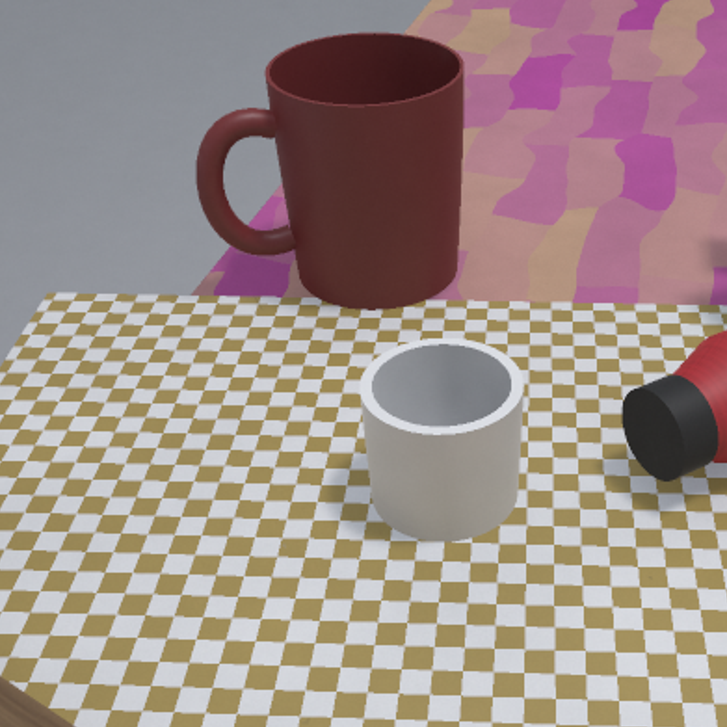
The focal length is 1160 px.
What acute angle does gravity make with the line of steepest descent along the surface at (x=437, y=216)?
around 3 deg

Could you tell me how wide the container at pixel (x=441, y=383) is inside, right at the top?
around 41 mm

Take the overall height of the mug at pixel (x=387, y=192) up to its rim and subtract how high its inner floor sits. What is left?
around 77 mm

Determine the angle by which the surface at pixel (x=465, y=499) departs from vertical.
around 2 deg

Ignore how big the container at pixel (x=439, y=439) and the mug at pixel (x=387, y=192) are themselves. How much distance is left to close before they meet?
around 83 mm

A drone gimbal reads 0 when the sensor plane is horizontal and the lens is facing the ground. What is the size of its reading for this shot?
around 55 deg

